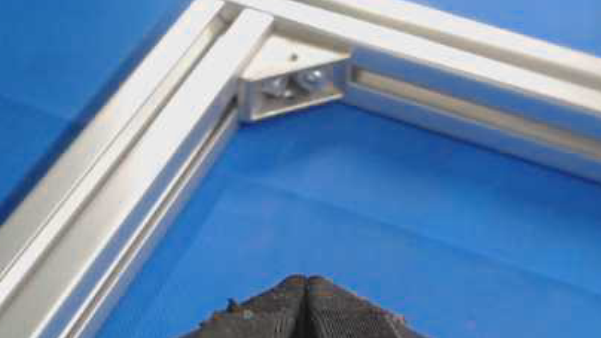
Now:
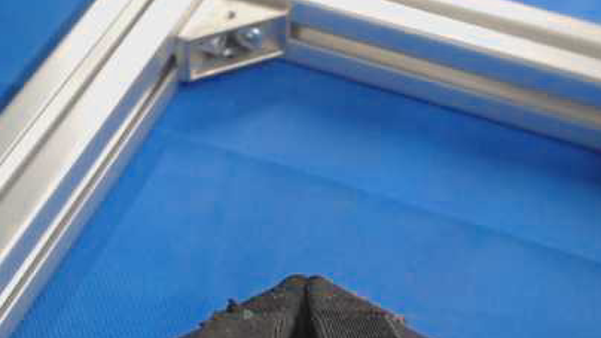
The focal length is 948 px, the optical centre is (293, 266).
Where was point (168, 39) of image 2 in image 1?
[231, 79]
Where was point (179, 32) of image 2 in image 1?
[242, 72]
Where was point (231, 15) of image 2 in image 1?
[294, 57]
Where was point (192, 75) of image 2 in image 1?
[252, 115]
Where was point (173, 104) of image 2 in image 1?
[233, 145]
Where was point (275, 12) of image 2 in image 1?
[337, 55]
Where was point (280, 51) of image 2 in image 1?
[340, 94]
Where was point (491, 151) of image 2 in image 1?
[549, 198]
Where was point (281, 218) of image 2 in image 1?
[339, 260]
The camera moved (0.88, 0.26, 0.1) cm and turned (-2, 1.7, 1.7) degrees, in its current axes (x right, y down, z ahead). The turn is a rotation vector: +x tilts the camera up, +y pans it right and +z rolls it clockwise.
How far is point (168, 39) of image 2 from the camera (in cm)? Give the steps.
Same point in image 1: (231, 79)
Lens distortion: small
Corrected for the turn = (231, 79) rotated by (2, -1.7, -1.7) degrees = (196, 46)
Shift in x = 196 - 168 = 28 px
Pixels from centre = 196 - 293 = -97 px
Depth = (focal length * move right - pixels from centre * move ahead) / shift = (948 * 0.88 - (-97) * 0.1) / 28 = (834.24 - (-9.7)) / 28 = 843.94 / 28 = 30.1 cm
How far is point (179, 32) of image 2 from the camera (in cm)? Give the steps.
Same point in image 1: (242, 72)
Lens distortion: small
Corrected for the turn = (242, 72) rotated by (2, -1.7, -1.7) degrees = (207, 39)
Shift in x = 207 - 179 = 28 px
Pixels from centre = 207 - 293 = -86 px
Depth = (focal length * move right - pixels from centre * move ahead) / shift = (948 * 0.88 - (-86) * 0.1) / 28 = (834.24 - (-8.6)) / 28 = 842.84 / 28 = 30.1 cm
